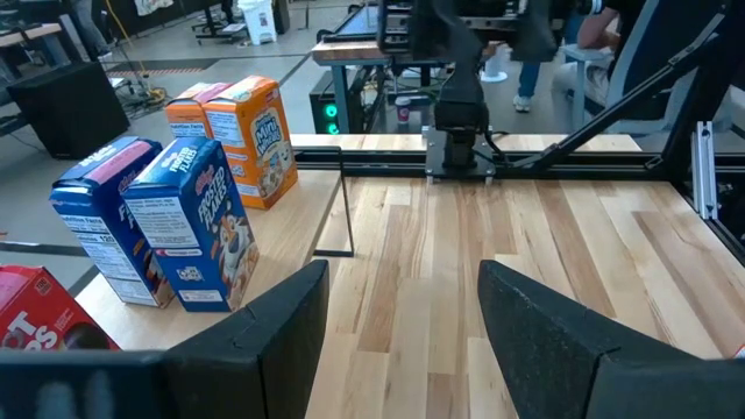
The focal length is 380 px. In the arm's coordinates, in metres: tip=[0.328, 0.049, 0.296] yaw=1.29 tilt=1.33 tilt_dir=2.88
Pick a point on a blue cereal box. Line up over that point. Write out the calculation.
Blue cereal box: at (182, 198)
Going straight down, the gripper lands: below the picture
Offset right in the picture ≈ -0.138 m
Offset up in the picture ≈ 0.126 m
Picture right, in the arm's axes = (cos(yaw), sin(yaw)) = (cos(1.29), sin(1.29)) = (0.277, 0.961)
Picture up, in the arm's axes = (-sin(yaw), cos(yaw)) = (-0.961, 0.277)
Move = offset right × picture right + offset up × picture up = -0.138 × (0.277, 0.961) + 0.126 × (-0.961, 0.277) = (-0.159, -0.098) m
New position = tip + move = (0.328, 0.049) + (-0.159, -0.098) = (0.169, -0.049) m
Distance to move = √((-0.159)² + (-0.098)²) = 0.187 m
Lined up before moving (within 0.02 m)? 0.187 ≥ 0.02, so no
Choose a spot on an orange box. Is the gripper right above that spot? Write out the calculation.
Orange box: at (184, 112)
Going straight down, the gripper lands: below the picture
Offset right in the picture ≈ -0.199 m
Offset up in the picture ≈ 0.277 m
Picture right, in the arm's axes = (cos(yaw), sin(yaw)) = (cos(1.29), sin(1.29)) = (0.277, 0.961)
Picture up, in the arm's axes = (-sin(yaw), cos(yaw)) = (-0.961, 0.277)
Move = offset right × picture right + offset up × picture up = -0.199 × (0.277, 0.961) + 0.277 × (-0.961, 0.277) = (-0.321, -0.115) m
New position = tip + move = (0.328, 0.049) + (-0.321, -0.115) = (0.007, -0.066) m
Distance to move = √((-0.321)² + (-0.115)²) = 0.341 m
Lined up (within 0.02 m)? 0.341 ≥ 0.02, so no
